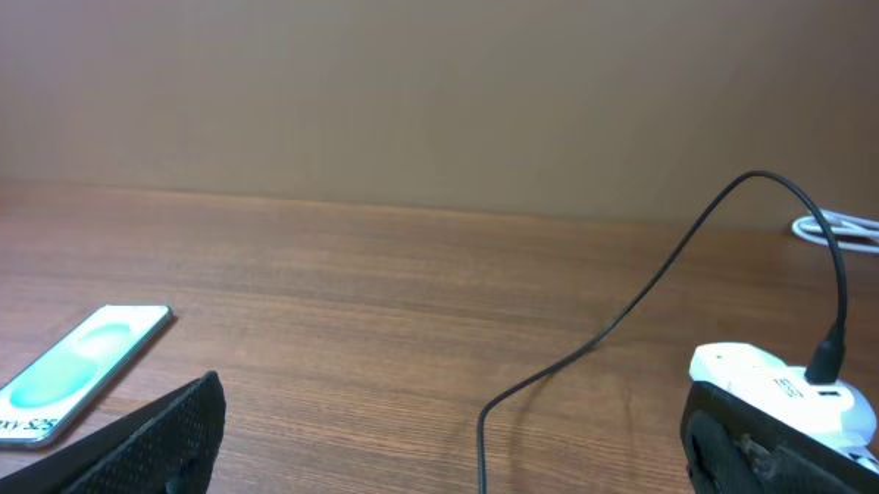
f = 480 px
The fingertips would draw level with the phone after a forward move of 16.6 cm.
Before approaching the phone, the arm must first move 28.3 cm to the left and 17.1 cm down.
